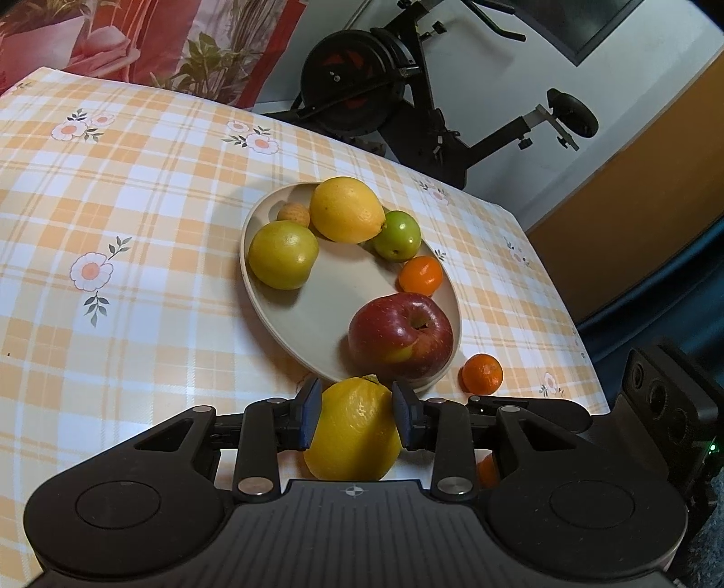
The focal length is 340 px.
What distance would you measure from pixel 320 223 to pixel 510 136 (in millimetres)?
1026

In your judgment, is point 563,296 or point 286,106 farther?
point 286,106

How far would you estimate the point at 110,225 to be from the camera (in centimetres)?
19.0

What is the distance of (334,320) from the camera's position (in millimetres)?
248

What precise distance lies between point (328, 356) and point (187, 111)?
30.8 cm

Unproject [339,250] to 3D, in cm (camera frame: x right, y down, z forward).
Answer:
(-1.3, -4.8, 28.9)

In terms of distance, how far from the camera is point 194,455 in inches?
2.66

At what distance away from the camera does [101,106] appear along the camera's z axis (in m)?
0.23

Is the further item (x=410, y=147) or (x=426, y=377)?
(x=410, y=147)

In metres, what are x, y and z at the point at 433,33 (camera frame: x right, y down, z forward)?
(0.285, -0.991, 0.905)

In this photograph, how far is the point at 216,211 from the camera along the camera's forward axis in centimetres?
24.7

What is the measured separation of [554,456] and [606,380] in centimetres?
78.8

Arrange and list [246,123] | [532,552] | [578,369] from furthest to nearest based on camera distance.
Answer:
[578,369] > [246,123] > [532,552]

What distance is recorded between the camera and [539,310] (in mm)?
458

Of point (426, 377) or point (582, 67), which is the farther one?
point (582, 67)

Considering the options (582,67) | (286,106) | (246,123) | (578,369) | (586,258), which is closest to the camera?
(246,123)

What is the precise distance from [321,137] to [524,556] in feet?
1.48

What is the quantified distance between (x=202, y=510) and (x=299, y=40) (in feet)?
5.18

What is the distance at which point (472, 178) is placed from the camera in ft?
4.48

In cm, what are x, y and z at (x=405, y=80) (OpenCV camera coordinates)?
(18.7, -83.0, 103.0)

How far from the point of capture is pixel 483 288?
39.6 cm

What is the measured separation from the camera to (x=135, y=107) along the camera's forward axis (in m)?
0.26
